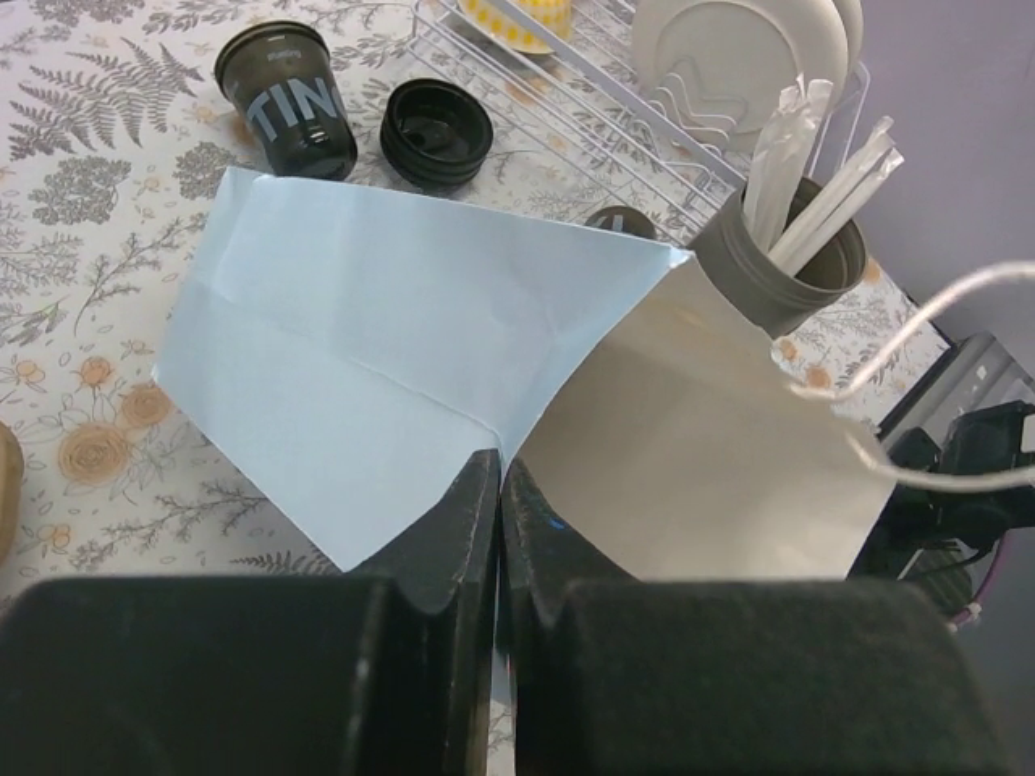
The black lid located at [437, 130] or the grey cylindrical holder located at [773, 299]: which one is nearer the camera?

the grey cylindrical holder

The cup located at [275, 73] — depth? A rough figure will do.

18 in

Tell me the width of the black lid located at [437, 130] in the real world. A rough figure will do.

3 in

